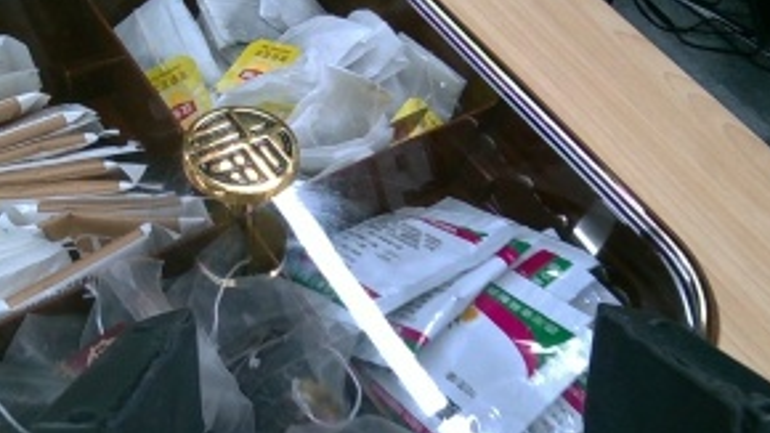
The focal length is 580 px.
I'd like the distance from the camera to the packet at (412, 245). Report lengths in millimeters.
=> 216 mm
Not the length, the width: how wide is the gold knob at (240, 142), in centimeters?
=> 3.1 cm
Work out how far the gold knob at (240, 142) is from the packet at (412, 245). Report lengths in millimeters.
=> 80 mm
